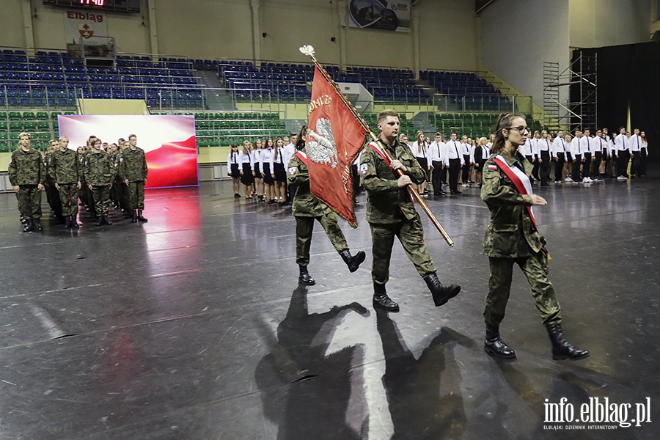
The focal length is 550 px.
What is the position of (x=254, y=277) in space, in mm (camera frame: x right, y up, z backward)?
(-860, -652, -6285)

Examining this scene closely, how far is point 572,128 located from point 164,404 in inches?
1073

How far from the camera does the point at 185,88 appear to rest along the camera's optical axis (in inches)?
934

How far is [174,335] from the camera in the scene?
442 cm

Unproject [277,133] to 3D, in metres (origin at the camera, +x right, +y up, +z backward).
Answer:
(-2.23, 3.70, -23.62)

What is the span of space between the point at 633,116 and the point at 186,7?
21710 millimetres

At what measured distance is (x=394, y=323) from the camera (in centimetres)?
451

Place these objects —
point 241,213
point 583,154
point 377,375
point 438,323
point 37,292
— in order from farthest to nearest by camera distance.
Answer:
point 583,154, point 241,213, point 37,292, point 438,323, point 377,375

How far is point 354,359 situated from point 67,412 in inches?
70.1

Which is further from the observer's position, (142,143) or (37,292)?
(142,143)

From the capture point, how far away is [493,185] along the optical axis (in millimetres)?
3537

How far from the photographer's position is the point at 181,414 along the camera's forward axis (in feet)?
10.1

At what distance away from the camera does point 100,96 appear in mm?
22109

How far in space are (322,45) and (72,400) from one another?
28.9 meters

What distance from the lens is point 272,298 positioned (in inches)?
212

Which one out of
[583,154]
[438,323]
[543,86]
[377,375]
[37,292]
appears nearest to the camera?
[377,375]

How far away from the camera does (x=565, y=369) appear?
3492 mm

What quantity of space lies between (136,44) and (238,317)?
2498 cm

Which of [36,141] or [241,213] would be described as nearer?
[241,213]

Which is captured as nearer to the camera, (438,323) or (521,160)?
(521,160)

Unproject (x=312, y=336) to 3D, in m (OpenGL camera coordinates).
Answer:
(-0.14, -0.90, -4.28)

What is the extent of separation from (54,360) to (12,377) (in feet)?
1.04

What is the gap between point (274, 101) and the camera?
25.1 m
